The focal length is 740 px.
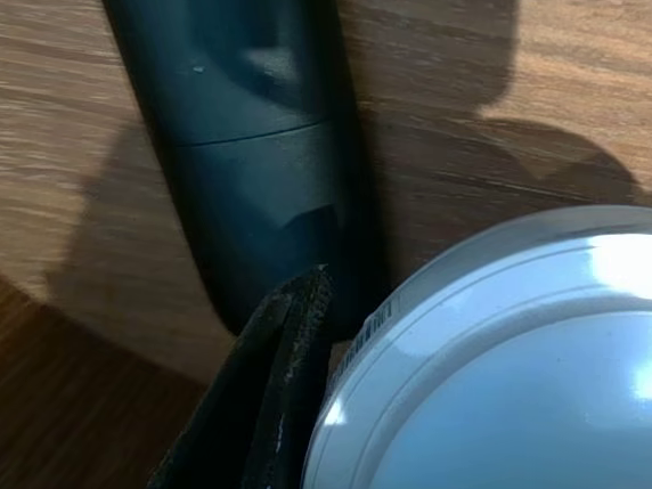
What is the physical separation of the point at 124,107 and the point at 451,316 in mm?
133

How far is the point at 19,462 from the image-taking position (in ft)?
0.575

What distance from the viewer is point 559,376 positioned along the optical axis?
0.065m

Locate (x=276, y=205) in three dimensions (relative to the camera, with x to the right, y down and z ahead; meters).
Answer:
(-0.010, -0.008, 0.164)

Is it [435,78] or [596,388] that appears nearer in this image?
[596,388]

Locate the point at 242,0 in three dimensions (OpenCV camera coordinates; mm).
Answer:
(-15, -47, 147)

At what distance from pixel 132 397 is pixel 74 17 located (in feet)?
0.309

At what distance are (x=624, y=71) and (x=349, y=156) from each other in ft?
0.206

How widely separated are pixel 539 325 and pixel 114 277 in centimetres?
15.7

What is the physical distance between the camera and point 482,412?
0.219ft

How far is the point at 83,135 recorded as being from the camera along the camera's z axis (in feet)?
0.615

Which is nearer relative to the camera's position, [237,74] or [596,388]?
[596,388]

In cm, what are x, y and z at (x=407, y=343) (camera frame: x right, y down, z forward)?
(0.8, 1.0, 7.0)

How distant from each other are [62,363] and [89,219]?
0.037m

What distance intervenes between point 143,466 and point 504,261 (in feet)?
0.470

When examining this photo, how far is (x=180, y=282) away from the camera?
0.661ft

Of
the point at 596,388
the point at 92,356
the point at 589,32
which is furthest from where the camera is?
the point at 92,356

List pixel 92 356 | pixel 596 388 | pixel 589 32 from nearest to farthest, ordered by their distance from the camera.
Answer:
pixel 596 388, pixel 589 32, pixel 92 356

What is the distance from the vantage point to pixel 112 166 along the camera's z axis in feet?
0.622

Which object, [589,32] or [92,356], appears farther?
[92,356]

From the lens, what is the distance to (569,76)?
155 mm

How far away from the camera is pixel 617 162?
0.528ft

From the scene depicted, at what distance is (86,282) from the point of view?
8.14 inches
